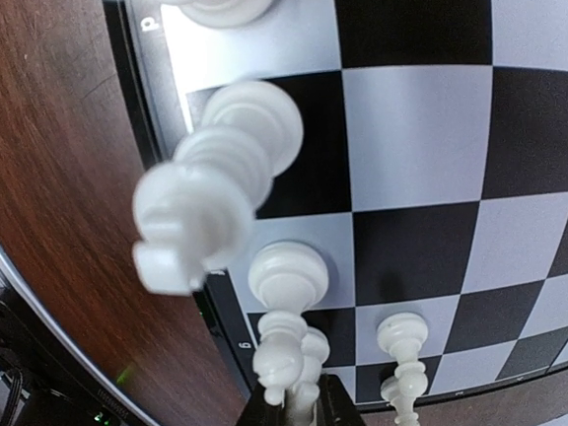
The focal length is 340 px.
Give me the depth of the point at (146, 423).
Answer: 0.196 metres
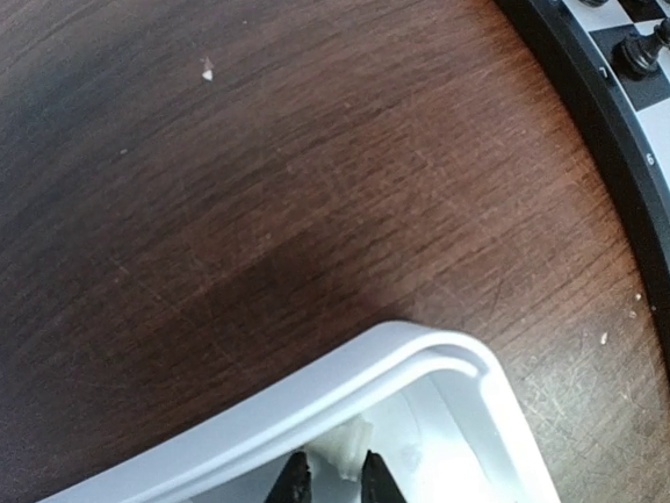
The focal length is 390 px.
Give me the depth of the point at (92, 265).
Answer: 0.101 metres
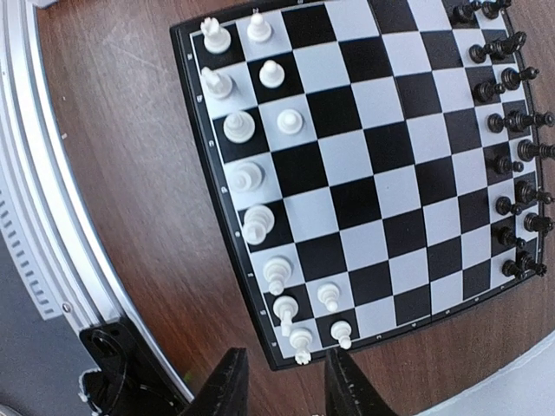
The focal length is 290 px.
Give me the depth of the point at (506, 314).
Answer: 0.235 metres
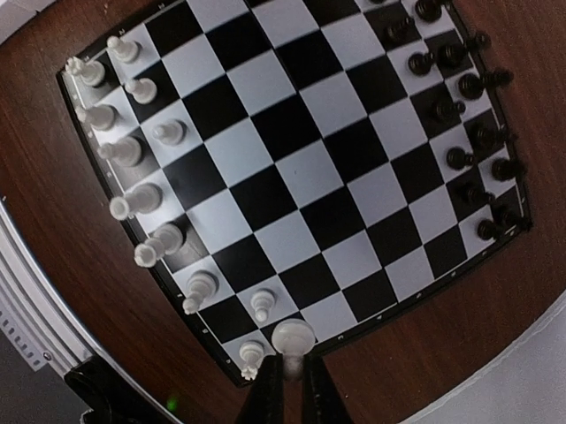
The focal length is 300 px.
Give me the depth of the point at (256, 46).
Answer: 0.163 metres
